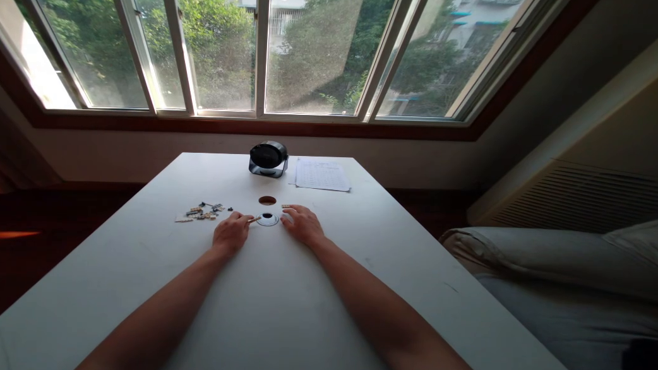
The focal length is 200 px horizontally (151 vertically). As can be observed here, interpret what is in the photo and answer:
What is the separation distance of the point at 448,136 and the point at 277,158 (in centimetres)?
183.6

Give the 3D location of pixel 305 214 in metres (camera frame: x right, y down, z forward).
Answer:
(-0.066, 0.106, 0.559)

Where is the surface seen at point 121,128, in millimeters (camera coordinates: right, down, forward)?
(-1538, -552, 1050)

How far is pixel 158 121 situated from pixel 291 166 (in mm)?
1139

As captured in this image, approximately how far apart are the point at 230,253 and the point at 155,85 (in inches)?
57.70

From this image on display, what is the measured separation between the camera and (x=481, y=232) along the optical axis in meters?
1.223

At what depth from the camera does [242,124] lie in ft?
4.227

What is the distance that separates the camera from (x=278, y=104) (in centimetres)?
121.2

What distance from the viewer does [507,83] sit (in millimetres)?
1616

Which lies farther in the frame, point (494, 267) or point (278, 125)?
point (278, 125)

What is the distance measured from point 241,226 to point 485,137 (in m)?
2.243

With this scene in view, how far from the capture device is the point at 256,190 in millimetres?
702

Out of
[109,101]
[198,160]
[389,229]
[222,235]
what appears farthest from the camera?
[109,101]

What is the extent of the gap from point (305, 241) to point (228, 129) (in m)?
1.268

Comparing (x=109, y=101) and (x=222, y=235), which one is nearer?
(x=222, y=235)

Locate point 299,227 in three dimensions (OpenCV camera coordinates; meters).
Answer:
(-0.079, 0.145, 0.520)

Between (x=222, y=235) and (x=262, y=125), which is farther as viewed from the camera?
(x=262, y=125)

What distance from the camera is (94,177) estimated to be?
4.341ft

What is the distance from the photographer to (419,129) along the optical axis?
189.1 cm

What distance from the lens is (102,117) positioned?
940mm

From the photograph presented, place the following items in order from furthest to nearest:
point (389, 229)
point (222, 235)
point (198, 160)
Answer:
point (198, 160)
point (389, 229)
point (222, 235)

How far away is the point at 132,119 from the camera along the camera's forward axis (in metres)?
1.008

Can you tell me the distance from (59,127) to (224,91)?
5507mm
